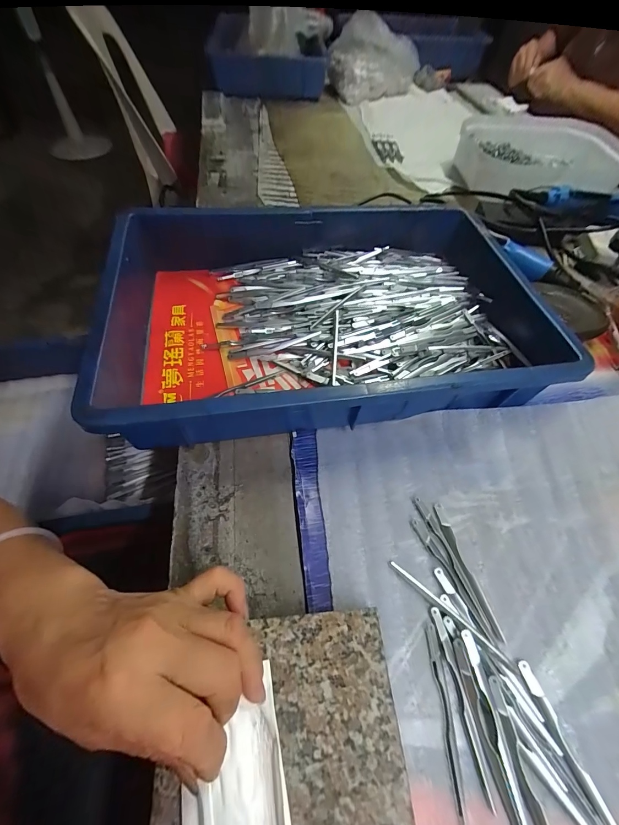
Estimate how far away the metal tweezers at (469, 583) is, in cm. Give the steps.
Edges: (434, 507), (500, 643)
Real size parallel to the image plane: about 12.1 cm
Size in the image = sqrt((500 - 434)^2 + (643 - 507)^2) = 151 px
Focal length: about 330 px
Distance = focal length * real size / size in the image = 330 * 12.1 / 151 = 26.4 cm
